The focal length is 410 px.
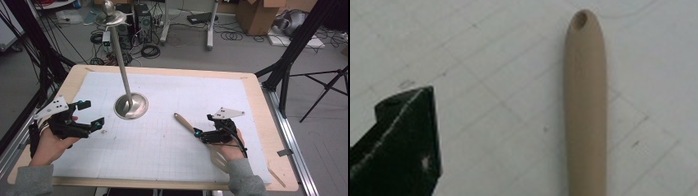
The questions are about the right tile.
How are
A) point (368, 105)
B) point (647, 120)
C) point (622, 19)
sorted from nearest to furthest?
1. point (647, 120)
2. point (368, 105)
3. point (622, 19)

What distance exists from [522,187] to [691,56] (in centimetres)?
12.2

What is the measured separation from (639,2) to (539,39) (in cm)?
7.1

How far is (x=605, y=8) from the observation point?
0.849 ft

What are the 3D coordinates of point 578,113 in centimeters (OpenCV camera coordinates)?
(2.7, 0.7, 19.8)

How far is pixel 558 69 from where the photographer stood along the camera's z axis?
231mm

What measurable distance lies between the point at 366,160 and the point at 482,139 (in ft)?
0.456

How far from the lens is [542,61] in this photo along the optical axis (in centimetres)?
23.5

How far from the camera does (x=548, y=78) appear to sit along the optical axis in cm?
22.7

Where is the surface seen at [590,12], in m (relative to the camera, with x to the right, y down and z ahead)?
(0.039, -0.050, 0.238)

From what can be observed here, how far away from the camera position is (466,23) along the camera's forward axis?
259 millimetres

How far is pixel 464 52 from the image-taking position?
0.804ft

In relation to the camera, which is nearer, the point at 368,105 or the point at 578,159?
the point at 578,159

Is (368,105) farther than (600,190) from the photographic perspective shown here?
Yes

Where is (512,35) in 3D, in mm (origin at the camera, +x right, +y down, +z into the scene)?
(-6, -38, 250)

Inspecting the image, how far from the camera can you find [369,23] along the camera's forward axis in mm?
266

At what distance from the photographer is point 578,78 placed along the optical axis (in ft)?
0.684

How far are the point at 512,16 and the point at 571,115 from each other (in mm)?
90

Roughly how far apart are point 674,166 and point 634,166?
0.019m

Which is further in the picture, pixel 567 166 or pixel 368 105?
pixel 368 105

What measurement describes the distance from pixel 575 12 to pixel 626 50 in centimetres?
4.4

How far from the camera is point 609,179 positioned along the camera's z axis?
0.619 feet

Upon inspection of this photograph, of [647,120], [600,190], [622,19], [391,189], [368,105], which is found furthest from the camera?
[622,19]
